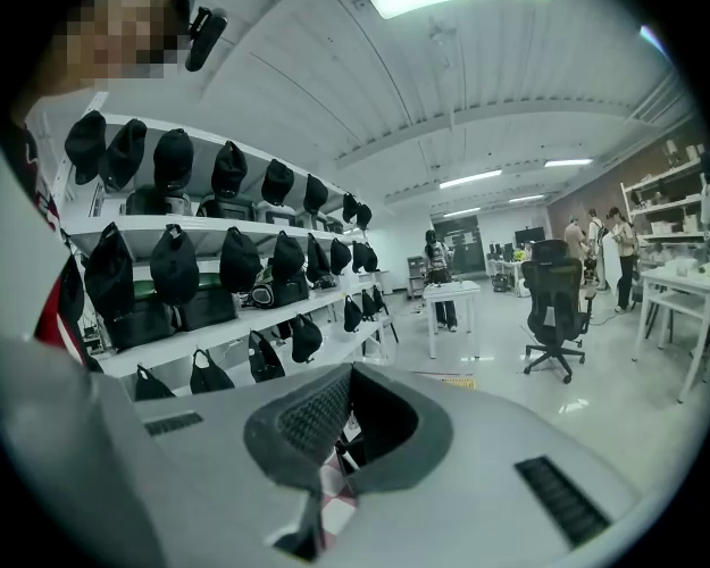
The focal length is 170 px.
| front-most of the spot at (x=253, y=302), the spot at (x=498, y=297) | the spot at (x=253, y=302) |
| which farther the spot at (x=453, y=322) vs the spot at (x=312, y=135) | the spot at (x=453, y=322) |
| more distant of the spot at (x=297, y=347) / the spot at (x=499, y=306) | the spot at (x=499, y=306) |
